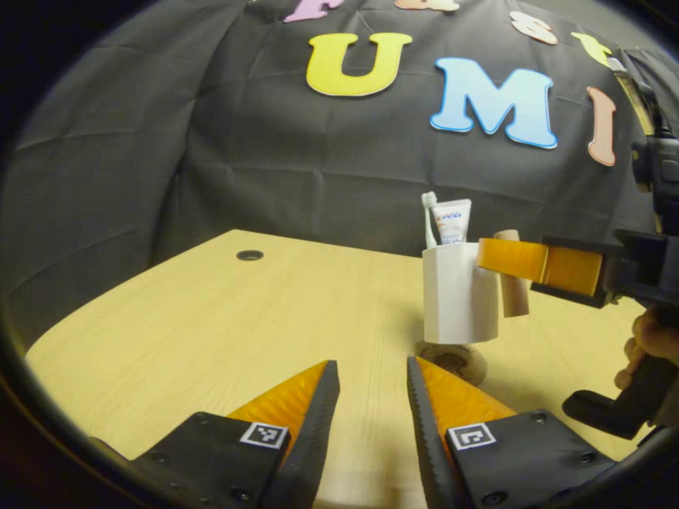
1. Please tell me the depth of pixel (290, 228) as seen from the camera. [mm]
Its depth is about 854 millimetres.
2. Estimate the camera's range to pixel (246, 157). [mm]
808 millimetres, roughly.
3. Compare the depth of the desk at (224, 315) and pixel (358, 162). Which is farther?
Pixel (358, 162) is further away.
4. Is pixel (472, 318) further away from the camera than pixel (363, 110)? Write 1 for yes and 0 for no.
0
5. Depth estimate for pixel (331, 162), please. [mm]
I'd estimate 766 millimetres.
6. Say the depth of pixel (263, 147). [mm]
Maybe 789 millimetres.
